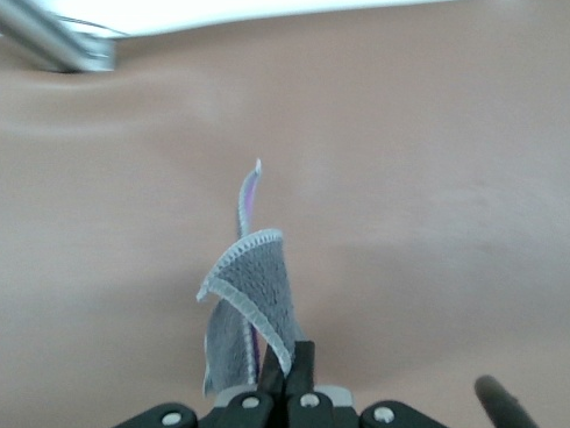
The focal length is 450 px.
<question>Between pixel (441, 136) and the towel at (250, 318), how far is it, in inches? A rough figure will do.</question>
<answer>about 15 inches</answer>
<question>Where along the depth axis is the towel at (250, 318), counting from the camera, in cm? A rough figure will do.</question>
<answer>about 15 centimeters</answer>
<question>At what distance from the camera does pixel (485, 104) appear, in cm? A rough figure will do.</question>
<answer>about 46 centimeters</answer>
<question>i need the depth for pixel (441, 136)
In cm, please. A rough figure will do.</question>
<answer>about 46 centimeters</answer>
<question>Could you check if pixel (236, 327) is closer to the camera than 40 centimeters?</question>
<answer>yes</answer>
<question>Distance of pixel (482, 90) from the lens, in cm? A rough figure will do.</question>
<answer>about 46 centimeters</answer>
